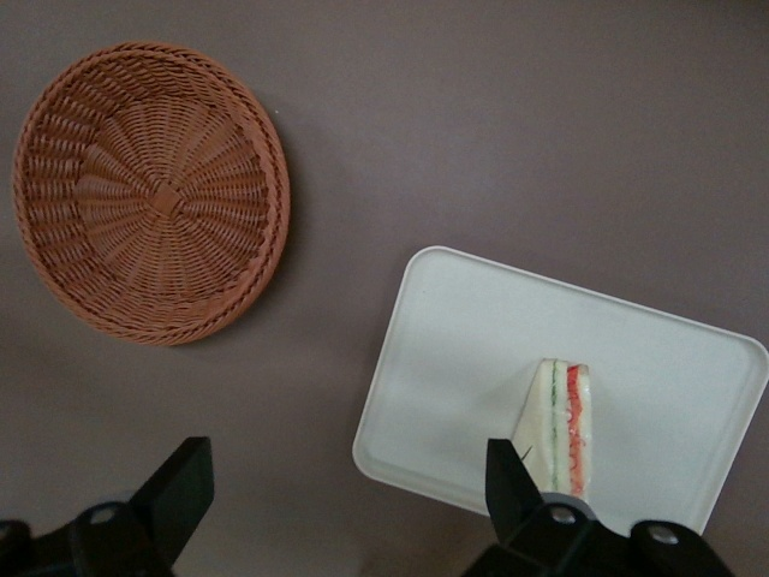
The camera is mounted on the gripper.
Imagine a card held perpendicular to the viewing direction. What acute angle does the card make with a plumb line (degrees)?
82
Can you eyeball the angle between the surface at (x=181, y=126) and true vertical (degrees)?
86
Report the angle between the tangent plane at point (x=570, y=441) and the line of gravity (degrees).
73
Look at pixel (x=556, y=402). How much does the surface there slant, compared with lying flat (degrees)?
38
